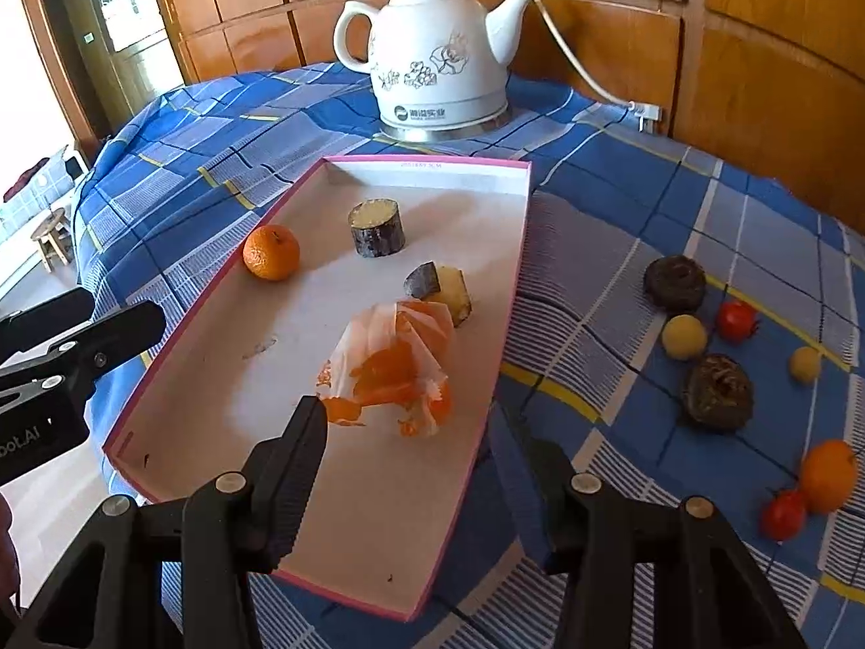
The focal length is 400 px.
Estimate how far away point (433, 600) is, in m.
0.133
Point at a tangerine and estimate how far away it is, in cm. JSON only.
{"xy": [272, 253], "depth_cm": 25.8}
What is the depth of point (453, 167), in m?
0.314
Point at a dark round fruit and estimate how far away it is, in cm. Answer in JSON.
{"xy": [676, 284], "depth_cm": 20.8}
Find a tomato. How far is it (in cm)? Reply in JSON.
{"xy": [736, 320], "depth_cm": 18.7}
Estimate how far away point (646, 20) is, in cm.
31.4
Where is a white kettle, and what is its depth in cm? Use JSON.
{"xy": [439, 56], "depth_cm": 33.5}
